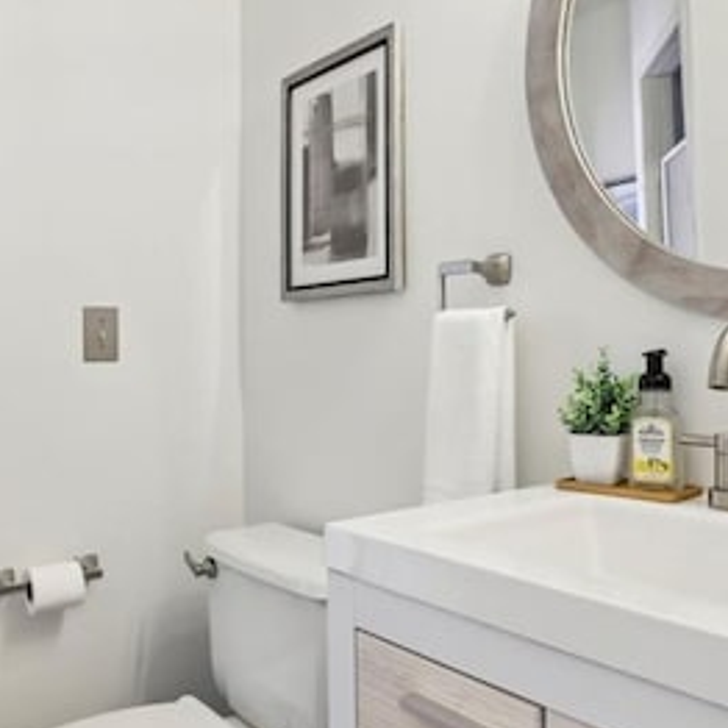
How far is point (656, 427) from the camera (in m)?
1.089
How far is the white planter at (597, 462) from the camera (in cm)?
113.6
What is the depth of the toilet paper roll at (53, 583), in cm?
162.0
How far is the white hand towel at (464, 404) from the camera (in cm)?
126.8
